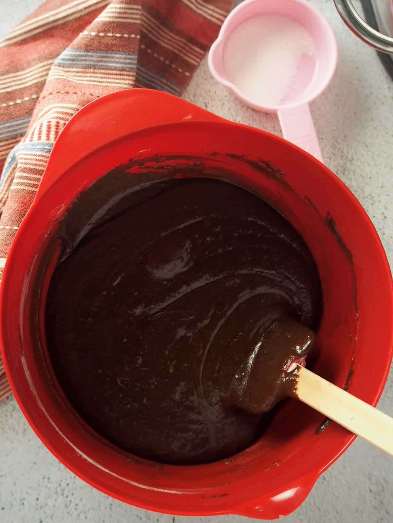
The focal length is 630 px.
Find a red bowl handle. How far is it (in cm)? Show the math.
Location: (116, 125)
Opposite edges: (49, 156), (180, 98)
Apparent span = √((180 - 49)² + (156 - 98)²) = 143 px
Physical span ≈ 7.4 cm
Depth = focal length · physical span / apparent span = 630 · 7.4 / 143 = 32.6 cm
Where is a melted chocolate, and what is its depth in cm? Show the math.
Location: (182, 319)
Opposite edges: (121, 447), (242, 190)
Apparent span = √((242 - 121)² + (447 - 190)²) = 284 px
Physical span ≈ 16.6 cm
Depth = focal length · physical span / apparent span = 630 · 16.6 / 284 = 36.8 cm
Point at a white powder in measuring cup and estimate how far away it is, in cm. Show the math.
Location: (270, 59)
Opposite edges: (224, 68), (315, 48)
Apparent span = √((315 - 224)² + (68 - 48)²) = 93 px
Physical span ≈ 6.4 cm
Depth = focal length · physical span / apparent span = 630 · 6.4 / 93 = 43.4 cm
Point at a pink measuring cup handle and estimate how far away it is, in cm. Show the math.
Location: (300, 128)
Opposite edges: (287, 108), (322, 162)
Apparent span = √((322 - 287)² + (162 - 108)²) = 64 px
Physical span ≈ 4.1 cm
Depth = focal length · physical span / apparent span = 630 · 4.1 / 64 = 40.4 cm
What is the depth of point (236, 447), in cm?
37.3
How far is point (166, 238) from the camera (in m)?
0.364
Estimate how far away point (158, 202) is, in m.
0.369
